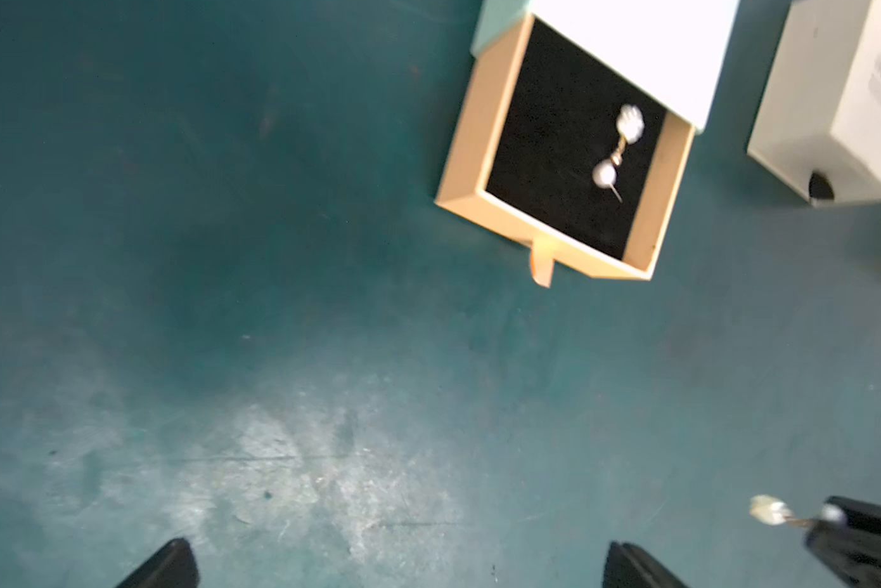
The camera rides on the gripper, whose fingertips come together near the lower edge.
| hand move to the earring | 9 cm to the right, 8 cm up, 13 cm forward |
